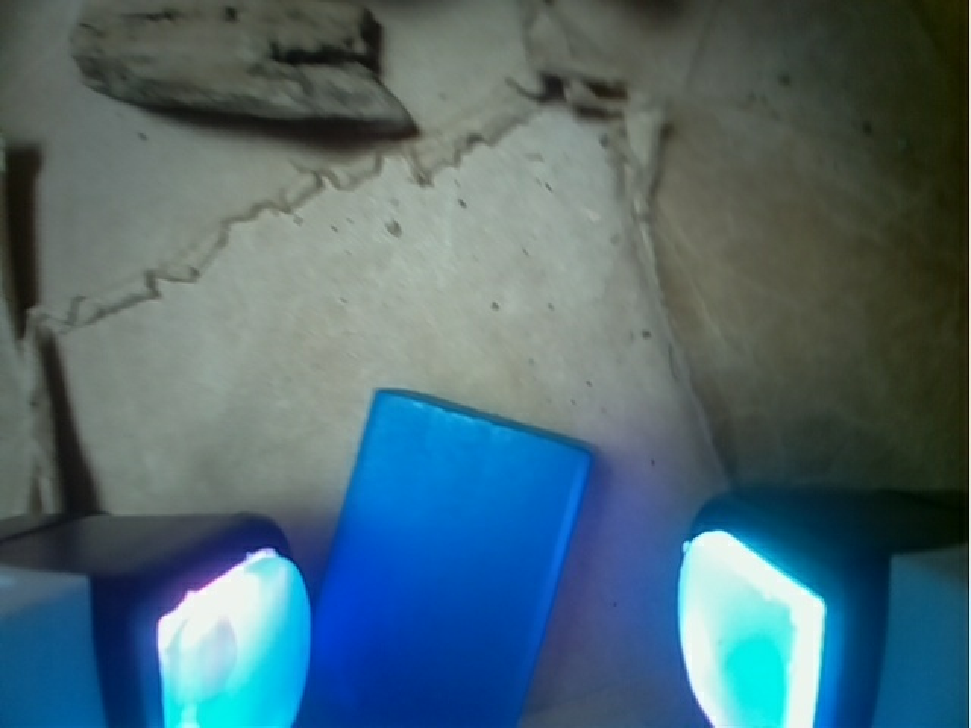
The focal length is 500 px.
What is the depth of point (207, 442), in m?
0.084
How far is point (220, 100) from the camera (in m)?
0.074
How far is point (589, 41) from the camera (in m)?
0.071
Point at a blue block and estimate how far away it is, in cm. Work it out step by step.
Pixel: (448, 561)
Edge pixels: (331, 552), (548, 614)
Size in the image = sqrt((548 - 331)**2 + (614 - 552)**2) = 226 px
Real size ~ 3.1 cm
Distance from the camera = focal length * real size / size in the image = 500 * 3.1 / 226 = 6.9 cm
